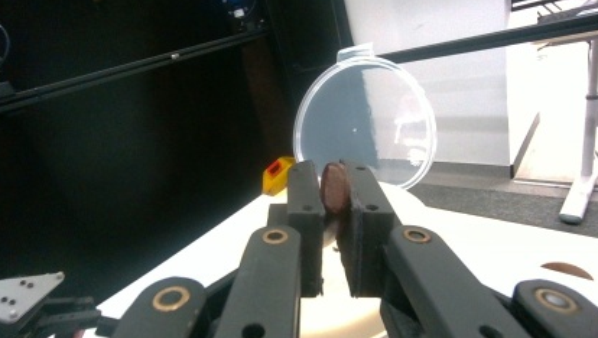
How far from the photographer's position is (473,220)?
494 millimetres

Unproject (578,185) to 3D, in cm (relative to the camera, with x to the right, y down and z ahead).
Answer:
(130.4, 7.8, 145.6)

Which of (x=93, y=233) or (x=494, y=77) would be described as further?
(x=494, y=77)

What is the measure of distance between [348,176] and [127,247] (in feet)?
4.431

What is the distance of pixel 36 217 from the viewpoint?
1016 mm

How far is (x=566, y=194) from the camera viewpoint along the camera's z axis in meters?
1.480

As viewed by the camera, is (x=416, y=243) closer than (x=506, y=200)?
Yes

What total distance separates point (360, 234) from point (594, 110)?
1815 millimetres

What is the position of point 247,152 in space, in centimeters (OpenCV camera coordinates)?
(-25.5, -8.3, 156.5)

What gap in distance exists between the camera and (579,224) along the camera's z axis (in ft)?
4.257

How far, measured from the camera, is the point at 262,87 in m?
1.572

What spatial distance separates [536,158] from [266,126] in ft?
5.167

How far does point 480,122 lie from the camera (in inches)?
66.81

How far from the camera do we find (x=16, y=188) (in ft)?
3.187

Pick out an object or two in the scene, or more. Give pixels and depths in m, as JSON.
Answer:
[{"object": "spoon", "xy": [335, 187], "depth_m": 0.094}, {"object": "lid", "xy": [364, 122], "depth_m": 0.308}]

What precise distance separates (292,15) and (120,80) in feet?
2.860

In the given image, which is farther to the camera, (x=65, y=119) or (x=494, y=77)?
(x=494, y=77)

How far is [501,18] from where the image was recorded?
4.566 ft
